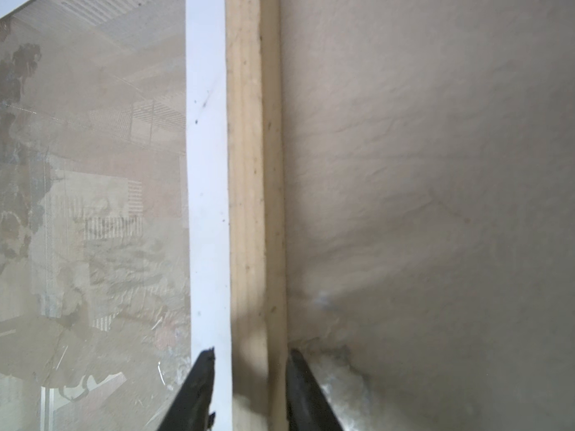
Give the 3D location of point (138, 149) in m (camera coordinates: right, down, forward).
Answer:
(-0.079, -0.033, 0.137)

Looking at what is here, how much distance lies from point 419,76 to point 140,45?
135 mm

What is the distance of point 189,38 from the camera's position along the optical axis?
0.419 feet

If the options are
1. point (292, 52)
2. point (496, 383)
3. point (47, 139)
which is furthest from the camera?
point (47, 139)

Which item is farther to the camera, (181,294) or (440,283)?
(181,294)

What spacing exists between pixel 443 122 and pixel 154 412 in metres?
0.169

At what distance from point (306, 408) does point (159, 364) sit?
93 millimetres

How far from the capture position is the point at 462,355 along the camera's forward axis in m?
0.093

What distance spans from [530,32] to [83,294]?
0.219 m

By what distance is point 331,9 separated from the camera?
0.107 metres

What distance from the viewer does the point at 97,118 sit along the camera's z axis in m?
0.148

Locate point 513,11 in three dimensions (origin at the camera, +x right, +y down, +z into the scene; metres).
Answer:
(0.065, -0.057, 0.091)

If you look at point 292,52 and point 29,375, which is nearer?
point 292,52

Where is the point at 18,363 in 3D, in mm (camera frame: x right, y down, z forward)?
(-187, 96, 170)

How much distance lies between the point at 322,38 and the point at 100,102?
0.128m

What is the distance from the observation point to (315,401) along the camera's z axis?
7.3 centimetres

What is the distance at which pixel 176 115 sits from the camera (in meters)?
0.130

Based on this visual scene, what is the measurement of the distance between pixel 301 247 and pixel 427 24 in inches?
3.22

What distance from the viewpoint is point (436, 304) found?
0.096 metres

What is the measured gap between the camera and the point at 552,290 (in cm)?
8.8

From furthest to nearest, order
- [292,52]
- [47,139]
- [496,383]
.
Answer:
[47,139] > [292,52] > [496,383]

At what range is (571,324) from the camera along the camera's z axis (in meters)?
0.086

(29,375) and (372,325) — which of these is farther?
(29,375)
